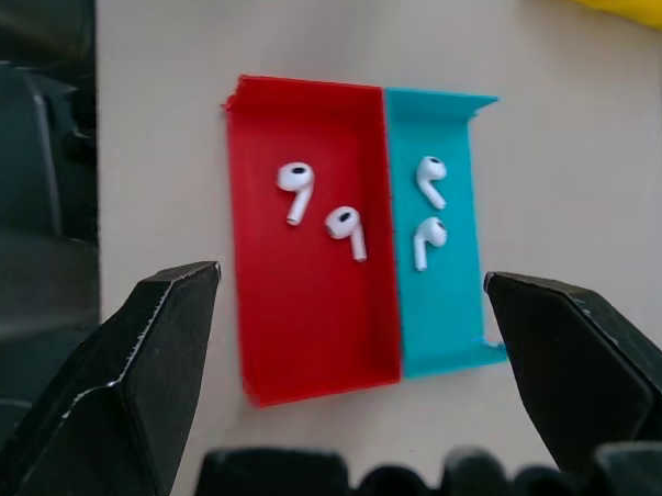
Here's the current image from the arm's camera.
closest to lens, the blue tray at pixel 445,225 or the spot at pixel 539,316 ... the spot at pixel 539,316
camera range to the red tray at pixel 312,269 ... 23.1 cm
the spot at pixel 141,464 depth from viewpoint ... 6.3 cm
